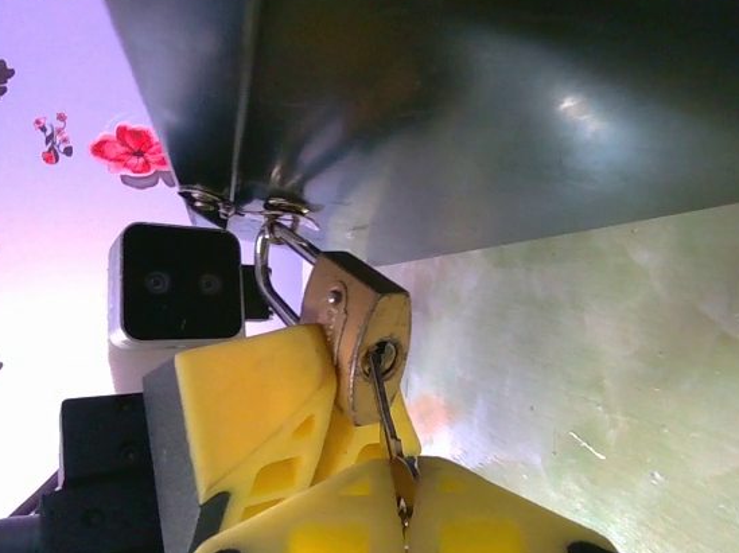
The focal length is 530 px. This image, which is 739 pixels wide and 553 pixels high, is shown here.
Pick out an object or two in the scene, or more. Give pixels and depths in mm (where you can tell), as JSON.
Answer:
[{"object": "small brass padlock", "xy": [357, 311], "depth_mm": 103}, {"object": "thin dark key", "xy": [388, 416]}]

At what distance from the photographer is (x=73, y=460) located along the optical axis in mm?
146

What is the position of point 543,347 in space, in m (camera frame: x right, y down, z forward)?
(0.062, 0.025, 0.183)

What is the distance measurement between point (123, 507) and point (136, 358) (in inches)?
2.11

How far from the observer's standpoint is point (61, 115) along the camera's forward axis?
2.348ft

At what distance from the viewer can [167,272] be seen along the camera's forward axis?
0.18 metres

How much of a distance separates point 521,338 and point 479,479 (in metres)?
0.12

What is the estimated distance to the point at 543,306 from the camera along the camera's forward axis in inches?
7.20

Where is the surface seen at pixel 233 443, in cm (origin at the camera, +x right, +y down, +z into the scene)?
(-2.8, 3.4, 10.8)

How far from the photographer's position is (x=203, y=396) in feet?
0.37

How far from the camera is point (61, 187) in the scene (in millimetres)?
718

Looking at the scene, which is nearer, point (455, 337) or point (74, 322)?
point (455, 337)

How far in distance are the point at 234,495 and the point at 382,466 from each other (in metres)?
0.04

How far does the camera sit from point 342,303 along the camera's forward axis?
0.350 ft

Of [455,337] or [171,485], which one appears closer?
[171,485]

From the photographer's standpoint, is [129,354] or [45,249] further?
[45,249]

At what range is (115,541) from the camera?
140 millimetres

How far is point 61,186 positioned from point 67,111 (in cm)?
10.1
